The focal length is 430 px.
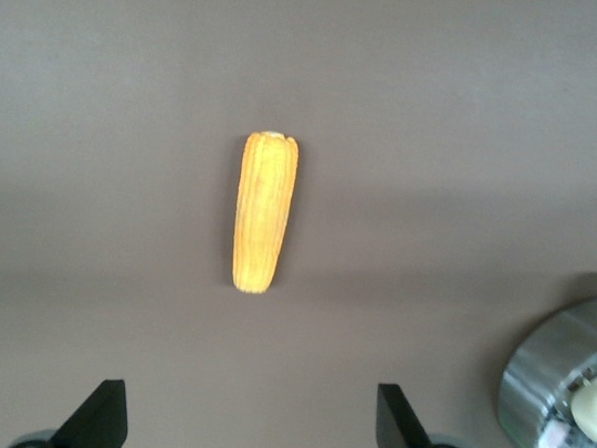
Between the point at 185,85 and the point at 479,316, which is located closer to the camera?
the point at 185,85

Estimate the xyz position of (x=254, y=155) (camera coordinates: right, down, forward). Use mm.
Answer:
(-39, -61, 384)

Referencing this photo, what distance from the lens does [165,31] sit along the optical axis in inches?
15.45

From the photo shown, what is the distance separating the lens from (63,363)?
460mm

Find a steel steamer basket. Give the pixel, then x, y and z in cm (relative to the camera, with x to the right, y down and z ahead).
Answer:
(534, 386), at (24.5, 16.9, 44.5)

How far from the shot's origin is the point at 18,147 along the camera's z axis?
40.5 cm

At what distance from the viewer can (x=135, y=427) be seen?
0.485 metres

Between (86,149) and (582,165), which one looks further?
(582,165)

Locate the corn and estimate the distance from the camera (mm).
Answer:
(266,211), 392 mm

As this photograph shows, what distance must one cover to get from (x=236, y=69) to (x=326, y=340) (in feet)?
0.980

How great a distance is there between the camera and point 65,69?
0.393m

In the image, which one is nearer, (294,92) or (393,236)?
(294,92)

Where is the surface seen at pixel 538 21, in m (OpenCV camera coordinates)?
(0.228, -0.192, 0.416)

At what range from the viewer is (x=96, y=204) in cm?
42.3

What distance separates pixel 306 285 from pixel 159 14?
29.9 cm

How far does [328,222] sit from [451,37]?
212 mm

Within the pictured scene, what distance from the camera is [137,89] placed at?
0.402 metres

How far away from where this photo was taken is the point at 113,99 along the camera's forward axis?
1.319 feet

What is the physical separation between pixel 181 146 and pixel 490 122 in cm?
30.7
